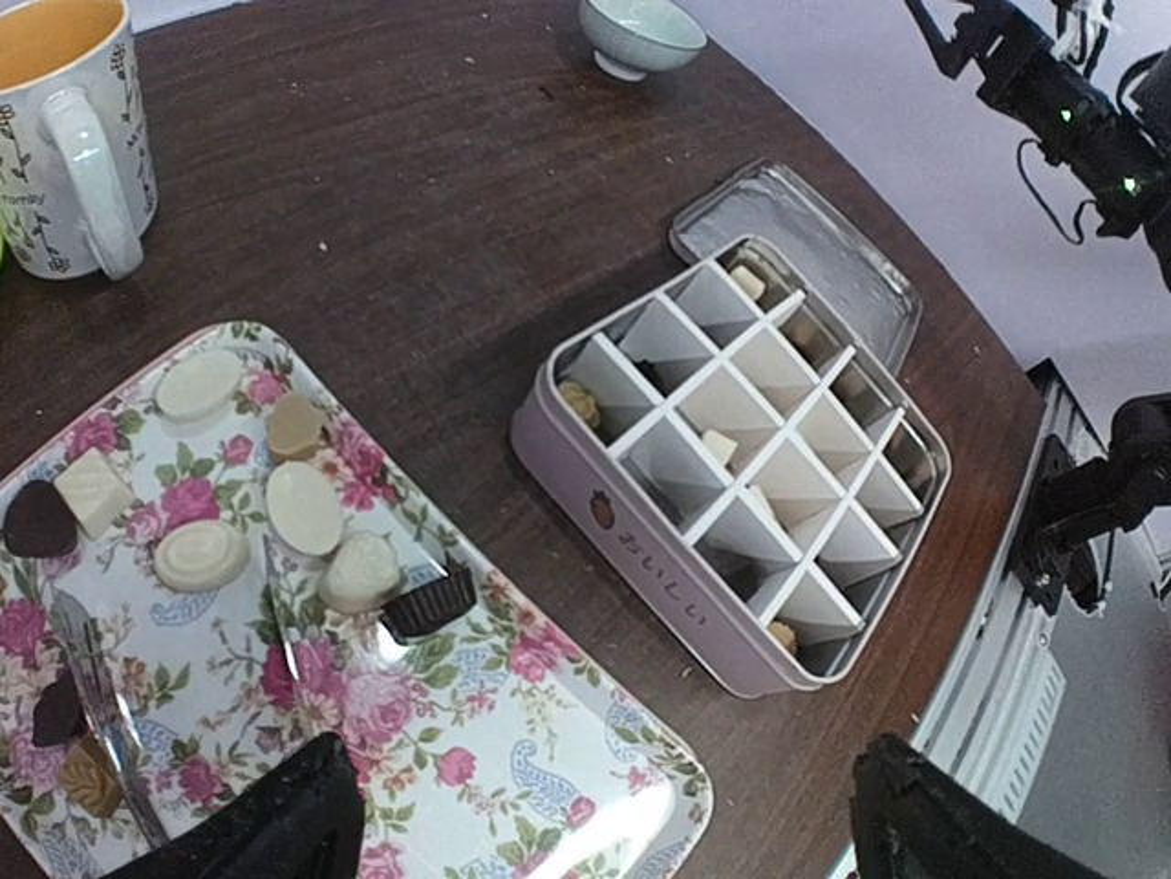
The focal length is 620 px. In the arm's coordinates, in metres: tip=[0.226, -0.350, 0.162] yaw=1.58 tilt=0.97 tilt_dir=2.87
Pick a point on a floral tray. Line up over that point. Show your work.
Floral tray: at (505, 760)
Going straight down, the gripper lands at: (465, 760)
Gap right in the image ≈ 0.016 m
Gap up in the image ≈ 0.001 m
Image right, in the arm's axes = (cos(yaw), sin(yaw)) = (cos(1.58), sin(1.58)) = (-0.009, 1.000)
Image up, in the arm's axes = (-sin(yaw), cos(yaw)) = (-1.000, -0.009)
Move = gap right × image right + gap up × image up = 0.016 × (-0.009, 1.000) + 0.001 × (-1.000, -0.009) = (-0.001, 0.016) m
Target = tip + move = (0.226, -0.350) + (-0.001, 0.016) = (0.225, -0.334) m
Distance to move = √((-0.001)² + 0.016²) = 0.016 m
Lined up before moving (within 0.02 m)? 0.016 < 0.02, so yes
